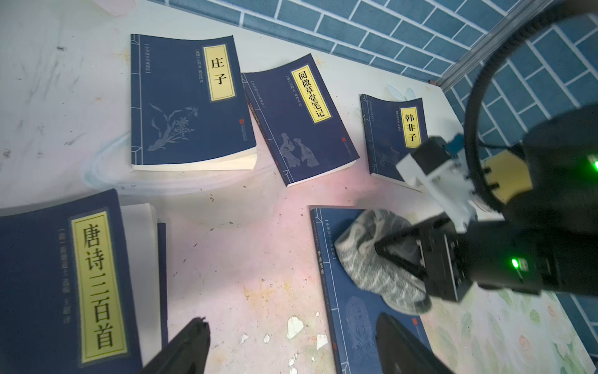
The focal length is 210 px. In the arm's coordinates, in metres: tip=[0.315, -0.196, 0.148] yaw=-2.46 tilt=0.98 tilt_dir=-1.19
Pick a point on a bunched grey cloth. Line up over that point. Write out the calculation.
Bunched grey cloth: at (368, 272)
Where the gripper would land: (237, 313)
Offset right in the picture ≈ 0.149 m
Offset up in the picture ≈ 0.040 m
Picture right, in the arm's axes = (cos(yaw), sin(yaw)) = (cos(-2.46), sin(-2.46)) = (-0.777, -0.630)
Picture up, in the arm's axes = (-sin(yaw), cos(yaw)) = (0.630, -0.777)
Move = offset right · picture right + offset up · picture up = 0.149 · (-0.777, -0.630) + 0.040 · (0.630, -0.777) = (-0.091, -0.125) m
New position = tip + move = (0.315, -0.196) + (-0.091, -0.125) = (0.224, -0.321) m
Length of the move = √((-0.091)² + (-0.125)²) = 0.155 m
Lined up before moving (within 0.02 m)? 0.155 ≥ 0.02, so no
